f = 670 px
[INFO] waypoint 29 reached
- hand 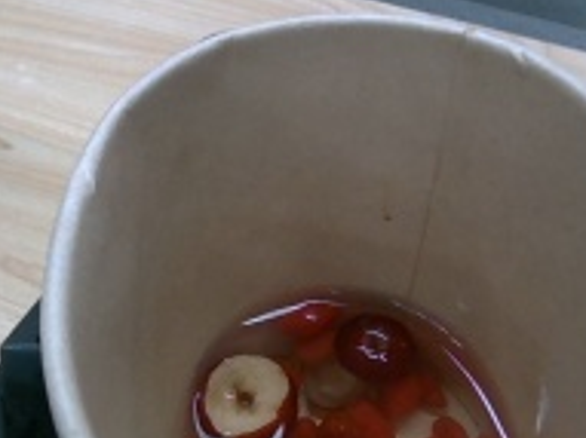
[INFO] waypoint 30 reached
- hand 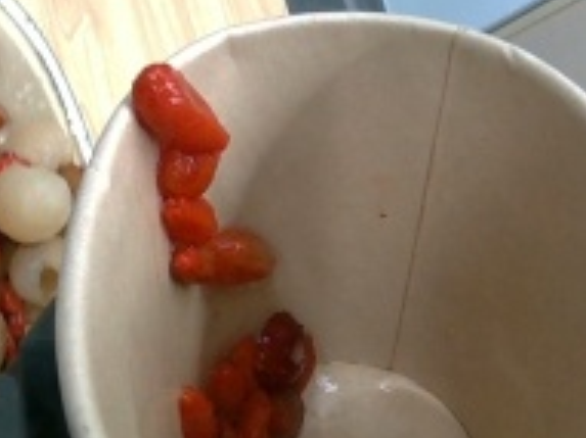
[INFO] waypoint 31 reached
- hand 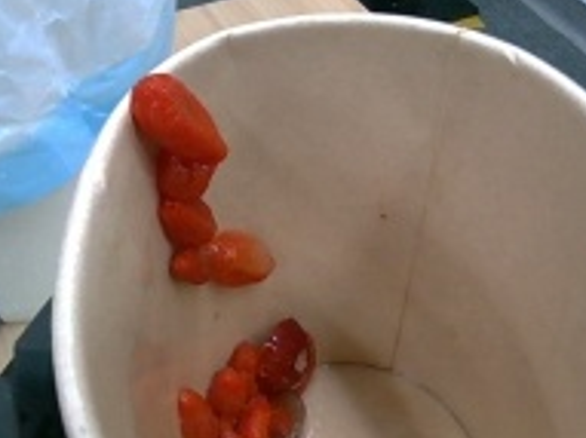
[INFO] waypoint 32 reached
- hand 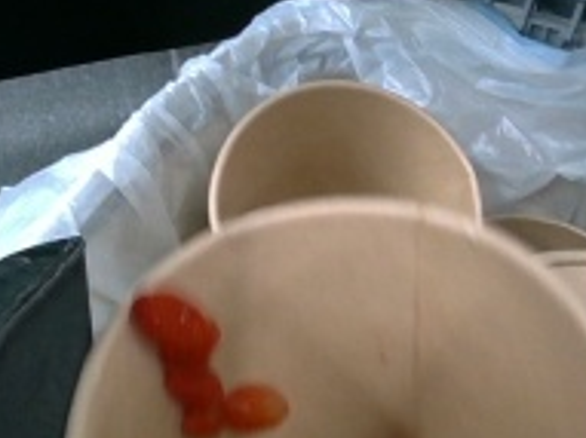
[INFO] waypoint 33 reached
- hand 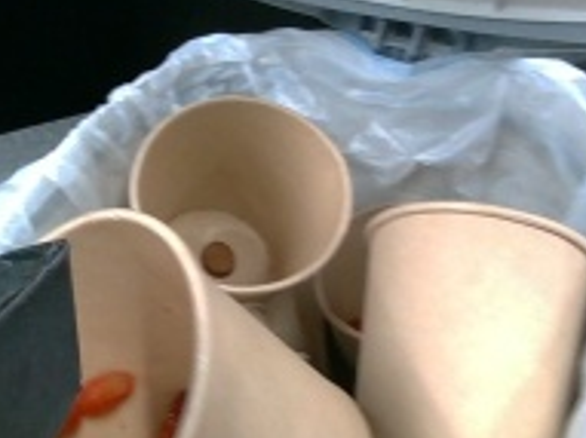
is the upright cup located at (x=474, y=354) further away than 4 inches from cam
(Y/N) Y
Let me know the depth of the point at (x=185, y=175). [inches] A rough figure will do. 10 inches
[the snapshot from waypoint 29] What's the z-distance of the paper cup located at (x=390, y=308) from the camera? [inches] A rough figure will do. 6 inches
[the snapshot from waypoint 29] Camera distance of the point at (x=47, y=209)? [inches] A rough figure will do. 10 inches
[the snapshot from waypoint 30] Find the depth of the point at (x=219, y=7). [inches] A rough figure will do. 18 inches
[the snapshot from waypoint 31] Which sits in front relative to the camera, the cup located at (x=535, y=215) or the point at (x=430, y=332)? The cup located at (x=535, y=215)
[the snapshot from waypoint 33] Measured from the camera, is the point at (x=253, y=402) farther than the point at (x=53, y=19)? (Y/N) N
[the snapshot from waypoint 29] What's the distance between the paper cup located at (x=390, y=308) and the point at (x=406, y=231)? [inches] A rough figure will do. 1 inch
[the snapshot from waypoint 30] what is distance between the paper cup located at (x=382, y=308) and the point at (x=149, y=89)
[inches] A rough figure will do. 3 inches
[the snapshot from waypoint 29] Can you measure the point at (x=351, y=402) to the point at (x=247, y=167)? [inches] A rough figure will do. 2 inches
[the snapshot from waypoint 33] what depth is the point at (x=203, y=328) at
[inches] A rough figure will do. 4 inches
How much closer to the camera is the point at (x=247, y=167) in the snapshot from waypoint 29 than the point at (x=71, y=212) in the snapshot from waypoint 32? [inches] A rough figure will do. 2 inches
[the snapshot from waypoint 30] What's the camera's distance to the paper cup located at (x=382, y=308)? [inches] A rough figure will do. 6 inches
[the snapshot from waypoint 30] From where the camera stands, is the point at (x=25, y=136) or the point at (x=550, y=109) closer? The point at (x=550, y=109)
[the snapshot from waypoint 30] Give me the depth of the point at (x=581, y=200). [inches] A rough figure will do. 4 inches
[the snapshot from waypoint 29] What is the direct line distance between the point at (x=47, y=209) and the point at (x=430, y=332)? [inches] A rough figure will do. 7 inches
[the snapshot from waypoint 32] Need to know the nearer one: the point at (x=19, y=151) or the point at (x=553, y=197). The point at (x=553, y=197)
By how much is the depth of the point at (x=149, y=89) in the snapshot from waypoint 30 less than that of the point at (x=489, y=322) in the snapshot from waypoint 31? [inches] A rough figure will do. 2 inches
